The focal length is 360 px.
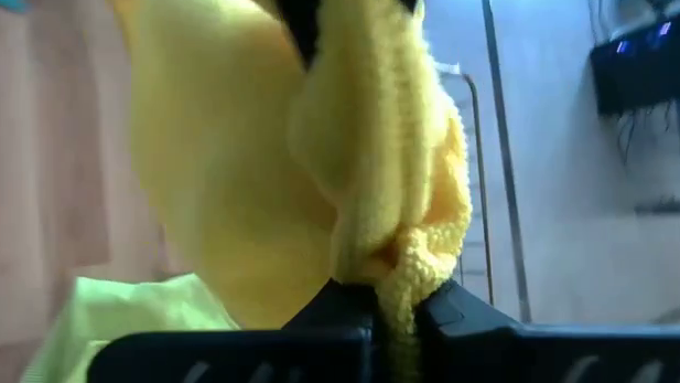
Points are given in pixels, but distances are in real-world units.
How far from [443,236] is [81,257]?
12.56 inches

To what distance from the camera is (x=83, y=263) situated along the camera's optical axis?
11.60 inches

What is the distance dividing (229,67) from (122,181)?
24.8 cm

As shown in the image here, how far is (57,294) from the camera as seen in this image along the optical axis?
0.285m

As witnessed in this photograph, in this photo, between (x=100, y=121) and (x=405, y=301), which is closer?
(x=405, y=301)

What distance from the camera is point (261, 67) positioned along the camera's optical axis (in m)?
0.115

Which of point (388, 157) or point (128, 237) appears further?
point (128, 237)

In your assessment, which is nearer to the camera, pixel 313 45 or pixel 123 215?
pixel 313 45

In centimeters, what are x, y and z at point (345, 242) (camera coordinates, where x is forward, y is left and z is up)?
(8.4, -0.1, -1.2)

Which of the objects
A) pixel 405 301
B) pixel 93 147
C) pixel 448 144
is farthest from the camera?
pixel 93 147

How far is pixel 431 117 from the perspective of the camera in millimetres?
84

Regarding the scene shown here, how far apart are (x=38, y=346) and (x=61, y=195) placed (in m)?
0.116

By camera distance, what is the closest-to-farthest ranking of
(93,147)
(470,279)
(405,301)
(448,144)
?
(405,301) < (448,144) < (93,147) < (470,279)

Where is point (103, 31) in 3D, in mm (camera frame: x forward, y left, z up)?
(317, 208, 141)

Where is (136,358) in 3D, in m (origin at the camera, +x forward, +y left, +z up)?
(0.036, 0.020, -0.017)

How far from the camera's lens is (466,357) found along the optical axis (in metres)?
0.048

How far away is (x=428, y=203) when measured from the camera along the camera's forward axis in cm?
8.8

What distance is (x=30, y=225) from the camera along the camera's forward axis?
28.2 centimetres

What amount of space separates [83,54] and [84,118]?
5.6 cm

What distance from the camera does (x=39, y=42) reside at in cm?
29.6

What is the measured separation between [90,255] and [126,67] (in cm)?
16.6

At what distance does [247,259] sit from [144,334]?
90 millimetres

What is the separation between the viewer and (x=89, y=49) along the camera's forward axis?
312 mm
